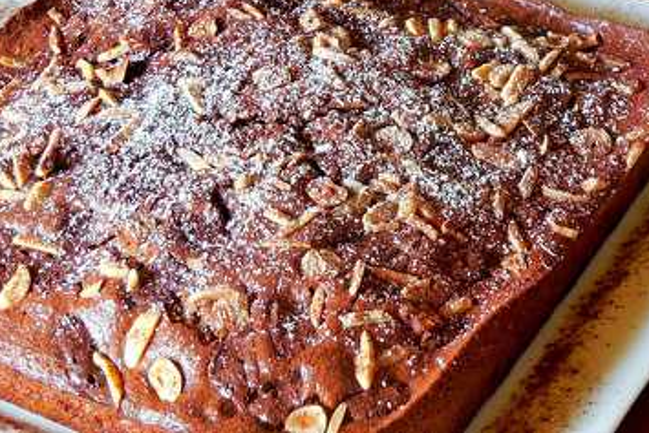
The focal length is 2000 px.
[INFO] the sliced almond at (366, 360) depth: 0.566 meters
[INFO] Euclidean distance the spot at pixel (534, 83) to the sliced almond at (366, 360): 0.123 meters
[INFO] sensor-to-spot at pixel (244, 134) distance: 0.623 meters
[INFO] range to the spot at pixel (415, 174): 0.610 meters
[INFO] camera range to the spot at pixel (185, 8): 0.678 meters
